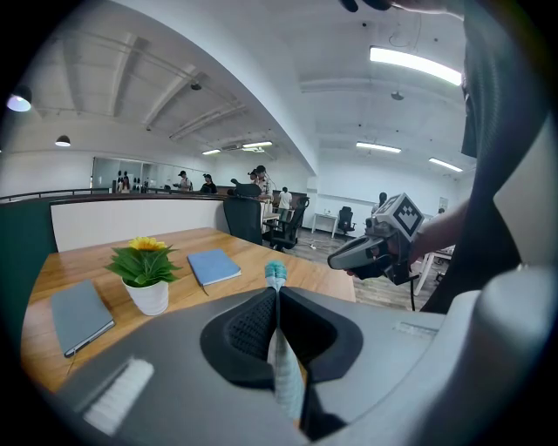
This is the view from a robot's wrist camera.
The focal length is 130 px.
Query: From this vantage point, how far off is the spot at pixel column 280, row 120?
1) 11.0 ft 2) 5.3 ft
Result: 2
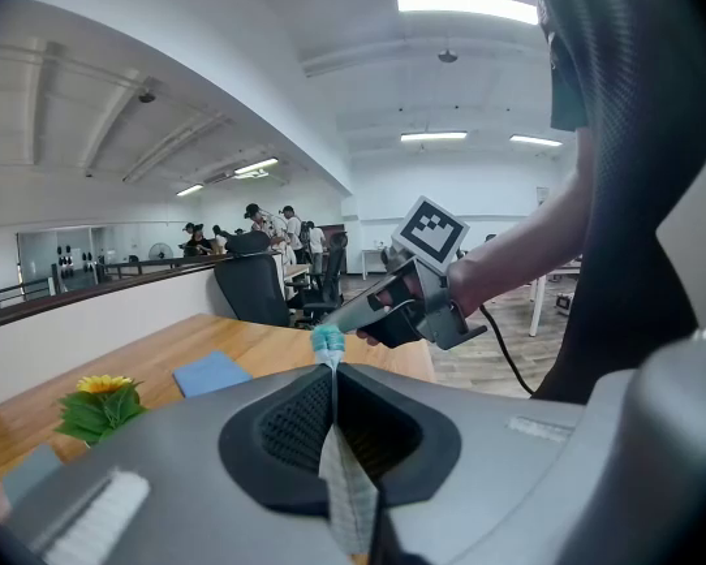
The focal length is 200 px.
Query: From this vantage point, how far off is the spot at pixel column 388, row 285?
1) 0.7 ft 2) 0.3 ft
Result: 1
